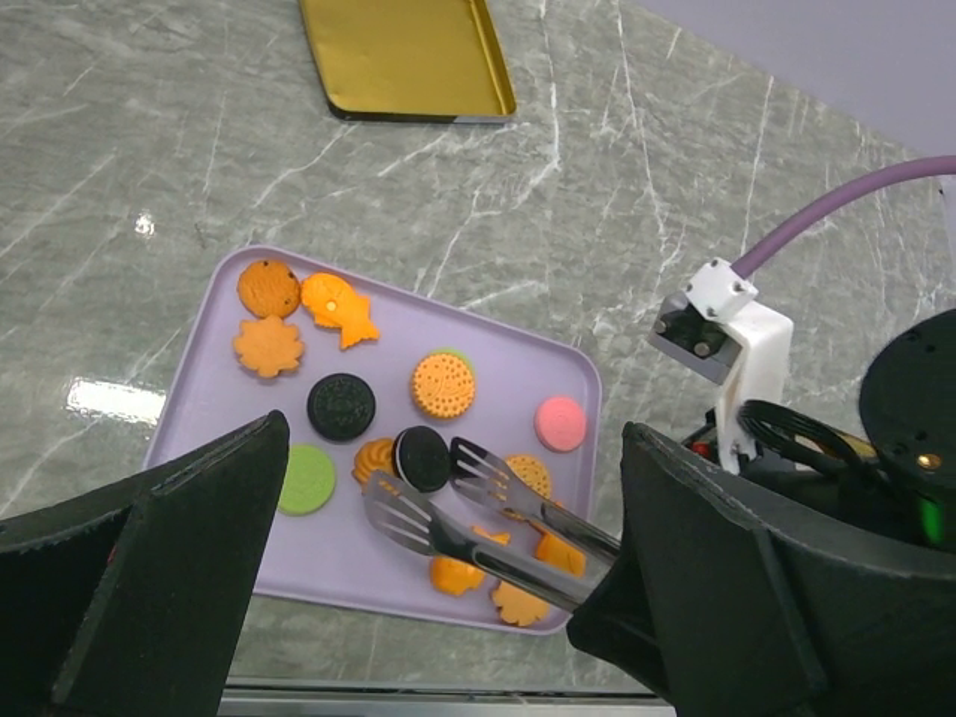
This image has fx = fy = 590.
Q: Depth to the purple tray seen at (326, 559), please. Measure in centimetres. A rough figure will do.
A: 37
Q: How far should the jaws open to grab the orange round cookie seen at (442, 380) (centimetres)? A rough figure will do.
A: 5
